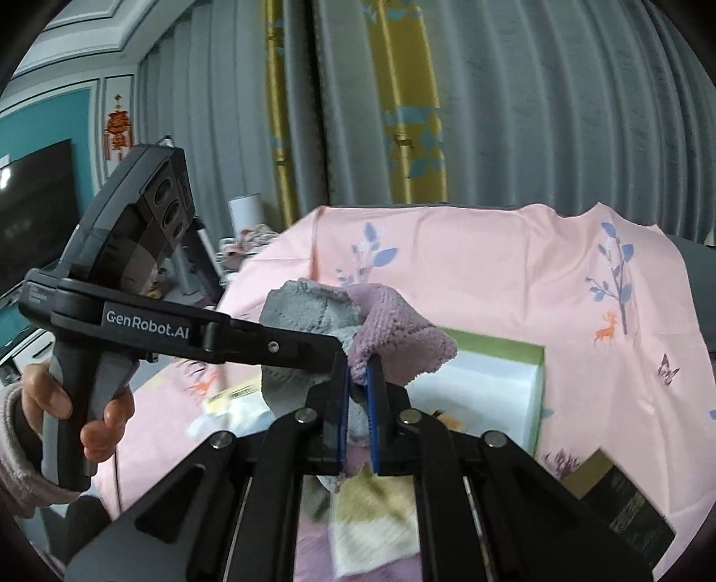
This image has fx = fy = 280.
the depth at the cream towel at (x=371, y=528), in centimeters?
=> Approximately 17.8 centimeters.
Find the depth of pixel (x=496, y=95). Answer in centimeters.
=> Approximately 68.2 centimeters.
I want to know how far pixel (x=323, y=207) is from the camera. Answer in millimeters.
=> Approximately 775 millimeters.
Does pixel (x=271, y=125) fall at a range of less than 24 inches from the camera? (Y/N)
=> N.
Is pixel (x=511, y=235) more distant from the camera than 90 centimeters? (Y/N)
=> N.
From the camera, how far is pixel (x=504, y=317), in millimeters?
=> Approximately 491 millimeters.
